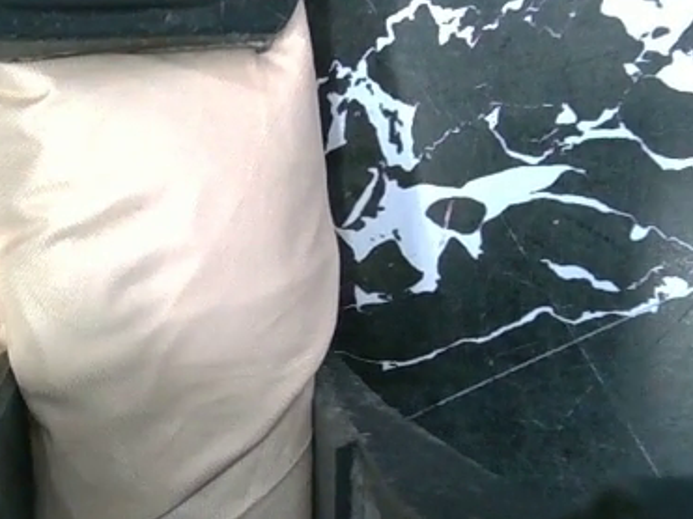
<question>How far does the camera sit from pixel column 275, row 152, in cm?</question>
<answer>Roughly 12.1cm</answer>
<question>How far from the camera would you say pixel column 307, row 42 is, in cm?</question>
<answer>Roughly 13.0cm</answer>
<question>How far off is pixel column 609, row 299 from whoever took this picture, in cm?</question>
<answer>Roughly 14.4cm</answer>
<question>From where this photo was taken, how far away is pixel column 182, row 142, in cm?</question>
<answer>Roughly 11.2cm</answer>
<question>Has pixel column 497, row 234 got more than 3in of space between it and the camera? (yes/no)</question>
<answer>Yes</answer>
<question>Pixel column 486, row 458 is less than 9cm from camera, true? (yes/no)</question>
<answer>No</answer>
